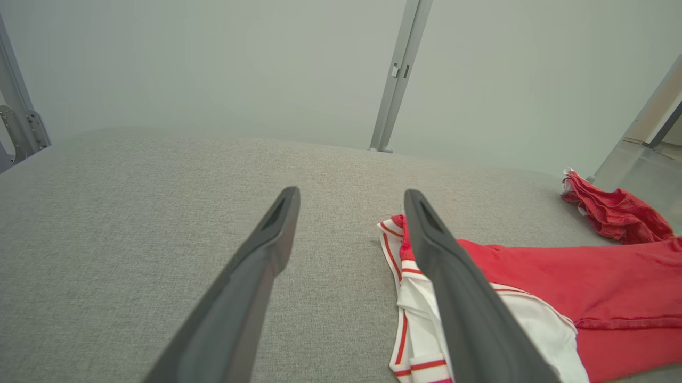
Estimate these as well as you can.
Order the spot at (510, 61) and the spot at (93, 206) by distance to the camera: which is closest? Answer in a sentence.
In the depth comparison of the spot at (510, 61) and the spot at (93, 206), the closer one is the spot at (93, 206).

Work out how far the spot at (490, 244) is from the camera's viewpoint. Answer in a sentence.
The spot at (490, 244) sits 31.2 centimeters from the camera.

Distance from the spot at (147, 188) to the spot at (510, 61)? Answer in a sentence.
Between the spot at (510, 61) and the spot at (147, 188), the distance is 91.3 centimeters.

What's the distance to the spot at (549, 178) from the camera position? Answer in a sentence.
Relative to the camera, the spot at (549, 178) sits at a depth of 58.5 centimeters.

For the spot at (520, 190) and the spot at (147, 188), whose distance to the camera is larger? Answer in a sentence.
Of the spot at (520, 190) and the spot at (147, 188), the one sitting further away is the spot at (520, 190).

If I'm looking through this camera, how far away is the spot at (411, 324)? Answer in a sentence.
In camera coordinates, the spot at (411, 324) has a depth of 21.4 centimeters.

